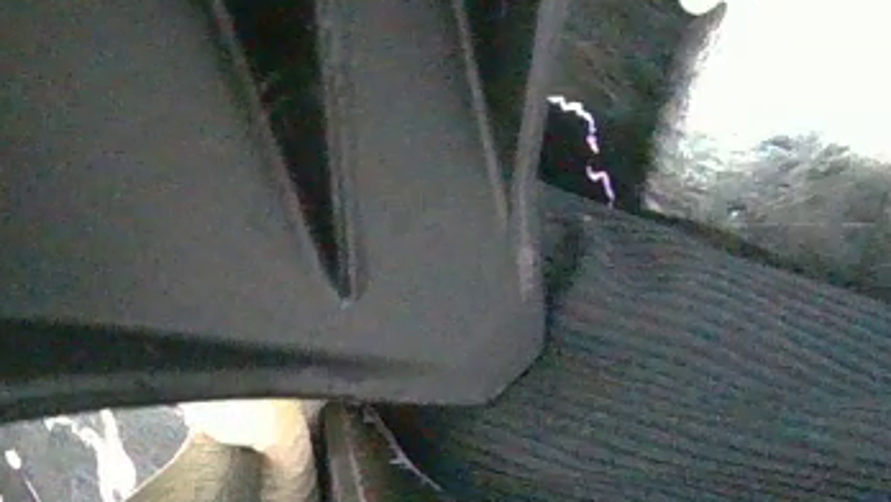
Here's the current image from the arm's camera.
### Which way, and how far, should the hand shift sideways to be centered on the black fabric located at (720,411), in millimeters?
Right: 52 mm.

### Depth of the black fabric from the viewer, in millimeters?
Approx. 121 mm.

